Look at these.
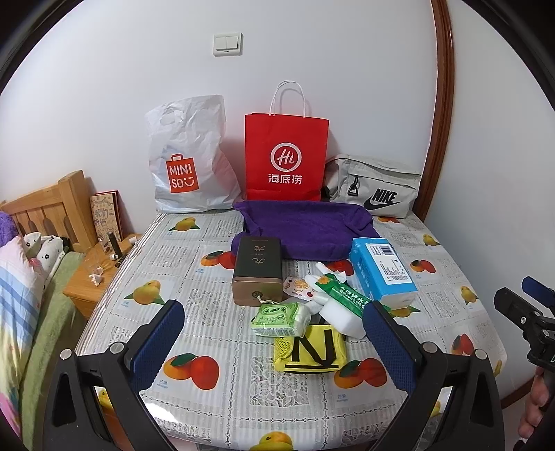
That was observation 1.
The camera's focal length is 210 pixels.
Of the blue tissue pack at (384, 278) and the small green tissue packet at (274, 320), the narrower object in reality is the small green tissue packet.
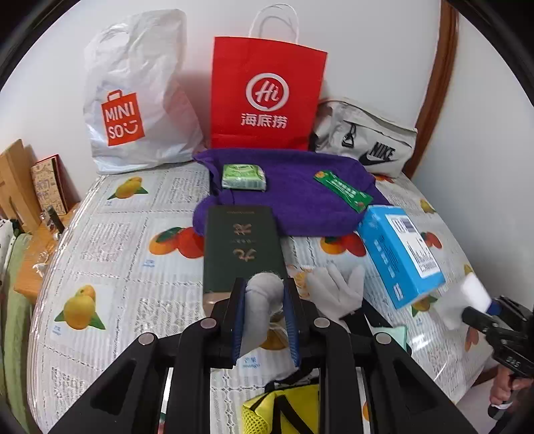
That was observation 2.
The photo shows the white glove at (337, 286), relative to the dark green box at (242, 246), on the right.
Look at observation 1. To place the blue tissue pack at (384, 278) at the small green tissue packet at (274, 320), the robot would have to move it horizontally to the left in the image.
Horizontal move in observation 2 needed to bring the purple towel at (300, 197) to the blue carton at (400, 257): right.
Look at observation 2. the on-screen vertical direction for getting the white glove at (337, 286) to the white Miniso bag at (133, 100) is up
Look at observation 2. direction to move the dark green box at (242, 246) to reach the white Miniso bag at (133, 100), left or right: left
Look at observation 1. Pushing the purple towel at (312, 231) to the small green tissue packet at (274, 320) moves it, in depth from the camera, closer
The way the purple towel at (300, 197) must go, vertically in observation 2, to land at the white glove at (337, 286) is down.
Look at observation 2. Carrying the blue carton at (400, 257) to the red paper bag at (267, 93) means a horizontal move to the left in the frame.
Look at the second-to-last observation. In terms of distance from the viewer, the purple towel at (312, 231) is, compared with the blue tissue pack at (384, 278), farther.
